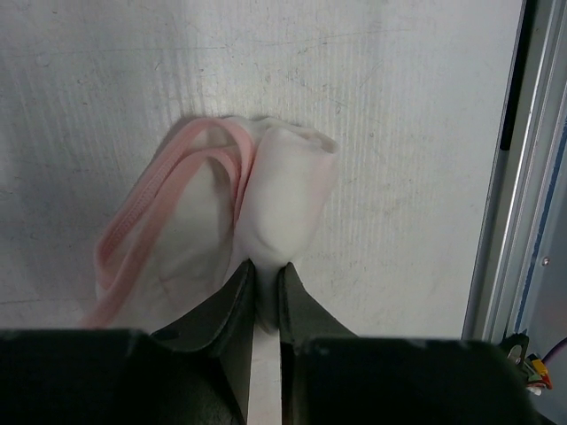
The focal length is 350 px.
the surface at (394, 298) vs the surface at (61, 244) farther	The surface at (394, 298).
the surface at (267, 48) distance to camera	14 centimeters.
deeper of the surface at (17, 48) and the surface at (274, 75)	The surface at (274, 75).
Distance (the surface at (492, 18), the surface at (267, 48))	15 centimeters.
the surface at (492, 18) camera distance	20 centimeters.
the surface at (112, 125) z-depth	12 centimeters.
range the surface at (394, 298) to the surface at (61, 244)	20 centimeters.
